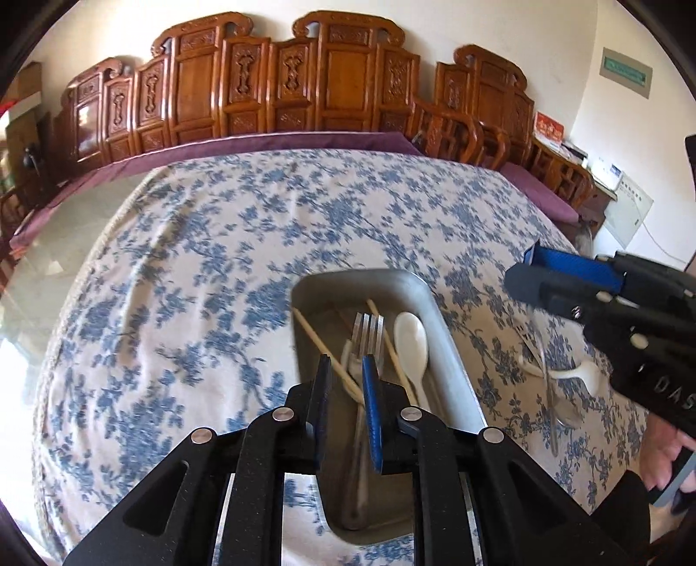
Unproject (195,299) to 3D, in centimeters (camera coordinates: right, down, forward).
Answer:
(-16.8, 0.3, 26.1)

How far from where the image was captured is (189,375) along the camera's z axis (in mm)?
207

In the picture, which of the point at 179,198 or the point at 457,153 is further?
the point at 457,153

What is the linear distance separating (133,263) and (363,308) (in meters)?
0.322

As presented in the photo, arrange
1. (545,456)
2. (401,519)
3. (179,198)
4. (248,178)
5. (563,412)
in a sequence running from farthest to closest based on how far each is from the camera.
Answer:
(248,178), (179,198), (563,412), (545,456), (401,519)

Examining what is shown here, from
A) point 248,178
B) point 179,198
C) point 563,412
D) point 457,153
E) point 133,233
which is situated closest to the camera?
point 563,412

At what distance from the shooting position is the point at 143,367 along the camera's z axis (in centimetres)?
20.0

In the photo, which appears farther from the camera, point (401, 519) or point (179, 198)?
point (179, 198)

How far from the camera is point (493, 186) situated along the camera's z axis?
587mm

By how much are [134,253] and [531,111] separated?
195.5 cm

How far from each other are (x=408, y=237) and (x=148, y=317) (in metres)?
0.351

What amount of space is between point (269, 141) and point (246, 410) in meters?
1.042

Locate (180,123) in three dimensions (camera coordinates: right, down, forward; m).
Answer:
(-0.787, -0.813, 0.882)

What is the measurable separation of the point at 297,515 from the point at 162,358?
187 mm

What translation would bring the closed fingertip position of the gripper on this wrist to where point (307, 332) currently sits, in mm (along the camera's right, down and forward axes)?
(-32, -6, 82)

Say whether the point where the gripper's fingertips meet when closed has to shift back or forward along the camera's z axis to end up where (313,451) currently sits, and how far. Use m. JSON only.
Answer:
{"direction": "back", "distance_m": 0.063}

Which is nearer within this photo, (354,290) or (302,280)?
(302,280)

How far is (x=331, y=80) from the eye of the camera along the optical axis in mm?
922

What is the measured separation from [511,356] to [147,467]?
0.380 metres

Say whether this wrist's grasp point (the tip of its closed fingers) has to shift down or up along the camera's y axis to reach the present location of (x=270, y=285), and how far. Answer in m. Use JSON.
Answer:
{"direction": "up", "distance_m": 0.047}

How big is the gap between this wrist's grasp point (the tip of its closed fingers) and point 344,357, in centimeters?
8.6

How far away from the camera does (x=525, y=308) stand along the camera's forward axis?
309 millimetres

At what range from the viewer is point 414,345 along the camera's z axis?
0.238m

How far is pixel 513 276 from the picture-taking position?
0.105 meters

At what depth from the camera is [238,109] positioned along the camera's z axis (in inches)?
36.26

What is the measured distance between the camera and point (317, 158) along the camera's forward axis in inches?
21.19

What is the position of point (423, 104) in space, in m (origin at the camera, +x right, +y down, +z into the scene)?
(0.340, -0.865, 0.945)
